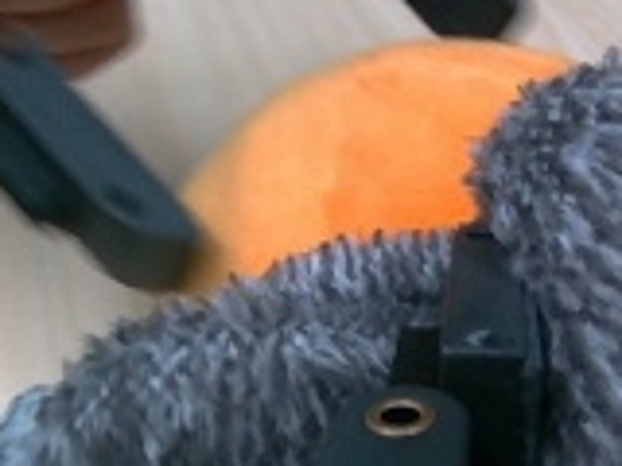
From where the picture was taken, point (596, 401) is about 7 cm away.
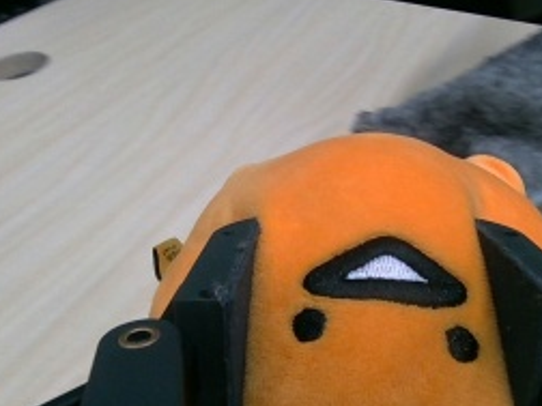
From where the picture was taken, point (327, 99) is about 33 cm away.
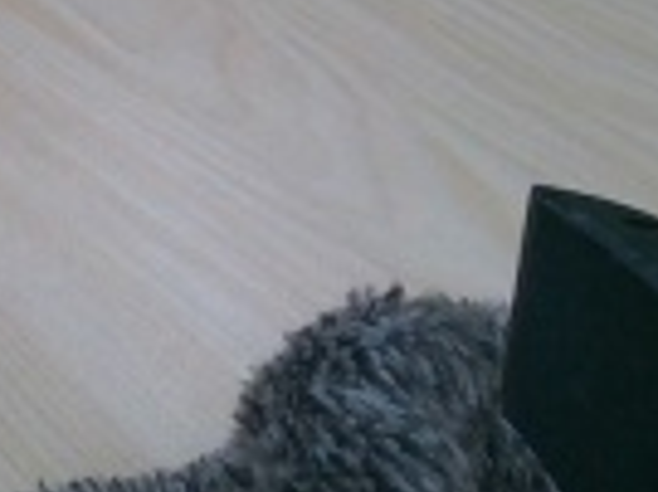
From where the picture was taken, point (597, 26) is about 26 cm away.
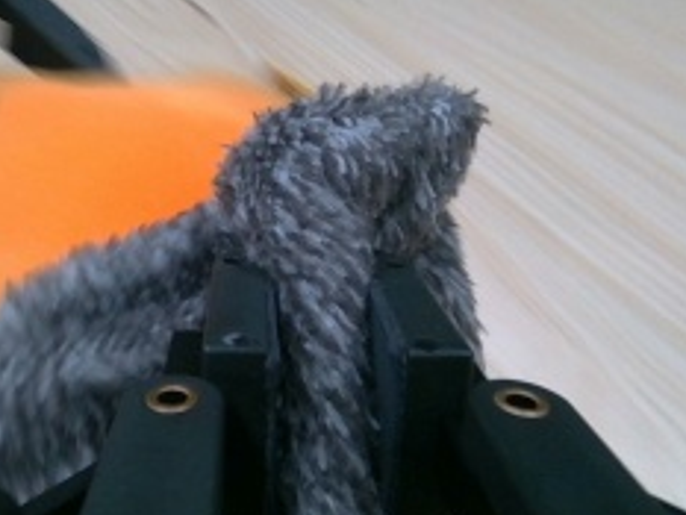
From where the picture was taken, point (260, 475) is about 7 cm away.
